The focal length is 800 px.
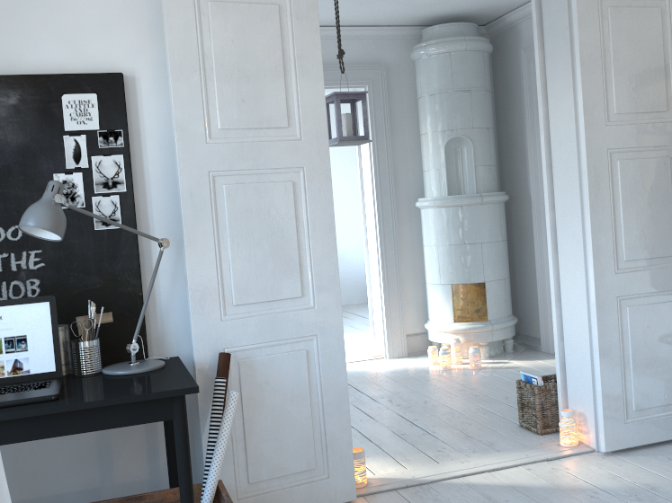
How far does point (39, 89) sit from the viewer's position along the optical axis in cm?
311

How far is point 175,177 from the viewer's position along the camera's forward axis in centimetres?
332

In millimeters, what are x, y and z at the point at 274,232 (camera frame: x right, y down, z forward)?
(-254, -81, 3325)

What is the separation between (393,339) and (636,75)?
350cm

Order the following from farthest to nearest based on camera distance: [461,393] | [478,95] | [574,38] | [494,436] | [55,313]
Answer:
[478,95], [461,393], [494,436], [574,38], [55,313]

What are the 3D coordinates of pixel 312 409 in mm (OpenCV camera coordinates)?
(-100, 675, 3419)

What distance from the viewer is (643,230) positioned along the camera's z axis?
3.89 metres

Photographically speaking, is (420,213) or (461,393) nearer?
(461,393)

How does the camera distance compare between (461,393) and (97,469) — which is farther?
(461,393)

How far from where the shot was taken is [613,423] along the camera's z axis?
3869mm

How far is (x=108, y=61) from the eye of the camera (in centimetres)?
323

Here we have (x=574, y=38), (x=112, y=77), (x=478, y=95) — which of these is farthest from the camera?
(x=478, y=95)

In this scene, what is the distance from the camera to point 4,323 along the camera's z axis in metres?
2.78

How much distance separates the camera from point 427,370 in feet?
20.3

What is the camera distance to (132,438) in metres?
3.30

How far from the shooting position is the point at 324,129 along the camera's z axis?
3419 millimetres

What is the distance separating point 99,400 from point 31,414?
20 cm

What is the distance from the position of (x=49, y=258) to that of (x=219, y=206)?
688mm

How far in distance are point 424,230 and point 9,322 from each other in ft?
14.1

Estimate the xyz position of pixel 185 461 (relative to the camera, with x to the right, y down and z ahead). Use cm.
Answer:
(-49, 69, 263)

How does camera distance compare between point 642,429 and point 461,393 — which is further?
point 461,393

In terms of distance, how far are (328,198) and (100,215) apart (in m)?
0.94

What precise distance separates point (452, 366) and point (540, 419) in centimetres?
198
